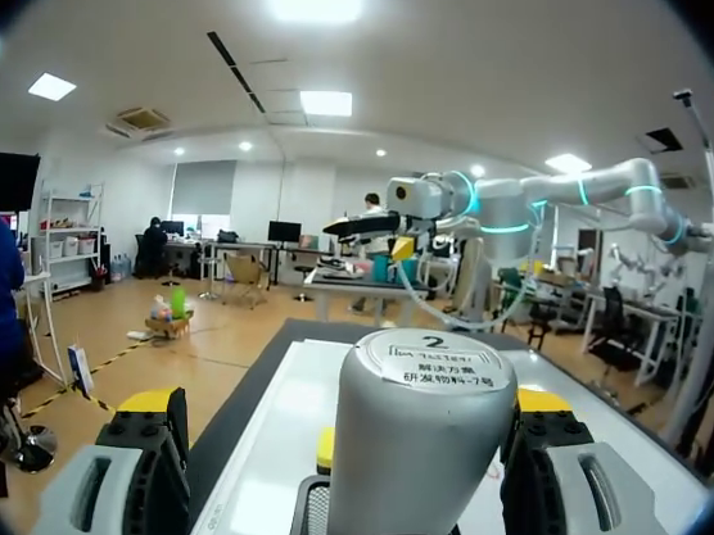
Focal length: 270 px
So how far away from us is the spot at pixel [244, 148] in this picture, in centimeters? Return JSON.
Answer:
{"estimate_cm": 419.7}
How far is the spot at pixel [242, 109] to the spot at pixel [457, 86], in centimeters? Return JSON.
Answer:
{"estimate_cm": 262.5}
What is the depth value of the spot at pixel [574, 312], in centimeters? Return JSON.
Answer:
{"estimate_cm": 344.6}
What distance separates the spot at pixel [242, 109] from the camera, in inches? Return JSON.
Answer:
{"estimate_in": 114.1}
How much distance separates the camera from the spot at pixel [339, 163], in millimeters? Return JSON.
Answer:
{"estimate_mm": 5028}
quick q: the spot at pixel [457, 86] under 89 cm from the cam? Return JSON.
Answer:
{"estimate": false}
